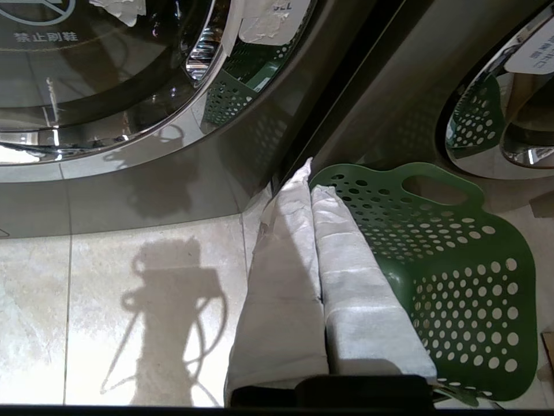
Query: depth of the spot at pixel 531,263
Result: 574 mm
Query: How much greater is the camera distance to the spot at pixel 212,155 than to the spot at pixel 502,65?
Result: 144 mm
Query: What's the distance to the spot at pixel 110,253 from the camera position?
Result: 740 mm
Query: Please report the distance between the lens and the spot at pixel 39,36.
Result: 290 mm
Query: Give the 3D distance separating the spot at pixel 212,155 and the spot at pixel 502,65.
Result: 348 mm
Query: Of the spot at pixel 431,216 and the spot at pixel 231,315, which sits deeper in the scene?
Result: the spot at pixel 231,315
